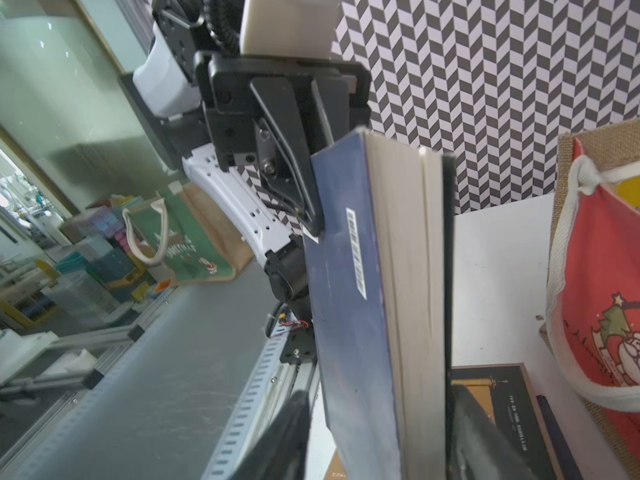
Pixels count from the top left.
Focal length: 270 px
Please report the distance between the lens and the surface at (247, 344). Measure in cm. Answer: The camera is 54.3 cm from the surface at (247, 344).
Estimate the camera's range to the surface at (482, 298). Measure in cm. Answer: Approximately 41.4 cm.
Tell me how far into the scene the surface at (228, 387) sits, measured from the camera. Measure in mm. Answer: Estimated at 474 mm.
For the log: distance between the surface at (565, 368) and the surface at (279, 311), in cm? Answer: Approximately 47.3 cm.
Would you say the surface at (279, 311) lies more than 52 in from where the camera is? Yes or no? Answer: No
